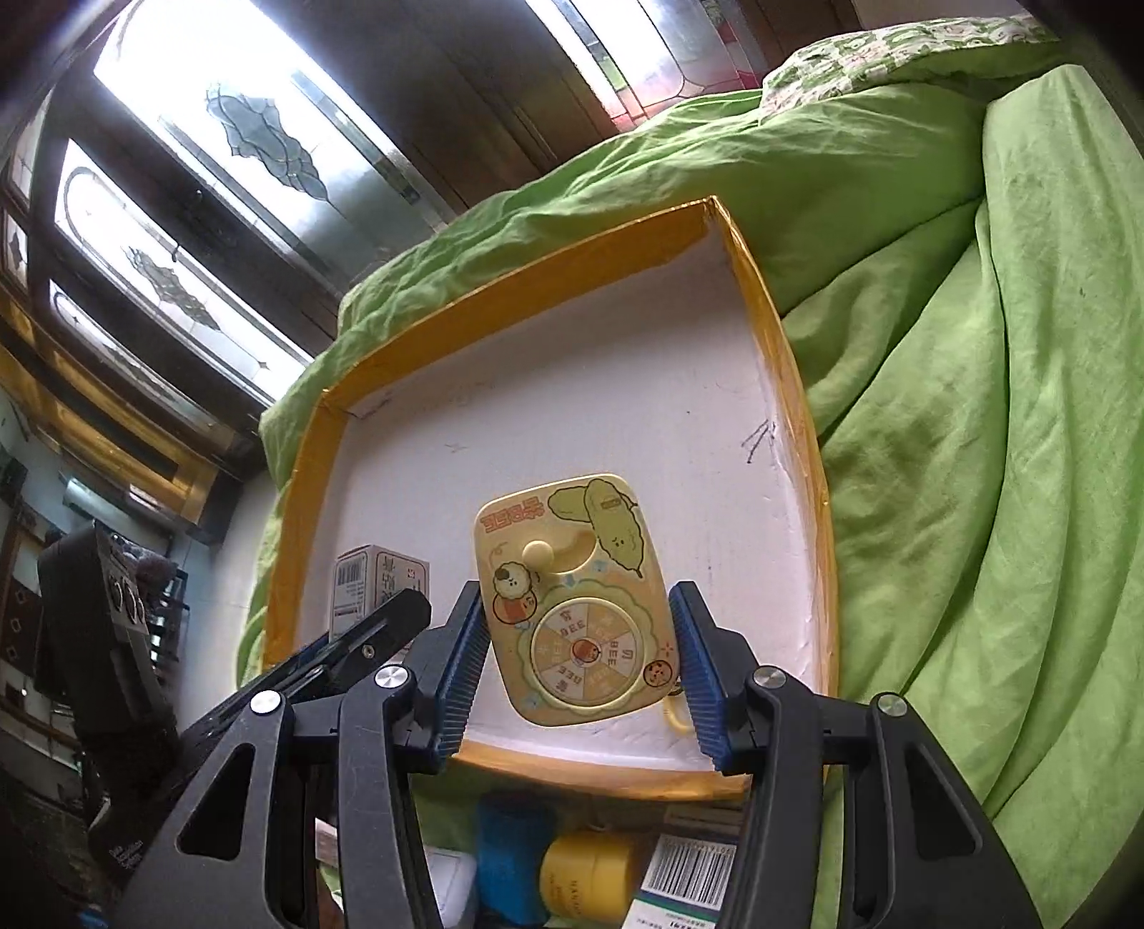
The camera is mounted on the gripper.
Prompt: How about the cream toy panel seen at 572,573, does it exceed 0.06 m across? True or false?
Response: false

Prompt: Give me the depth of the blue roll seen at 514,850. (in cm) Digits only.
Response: 13.1

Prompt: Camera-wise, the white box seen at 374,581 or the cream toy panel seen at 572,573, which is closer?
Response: cream toy panel

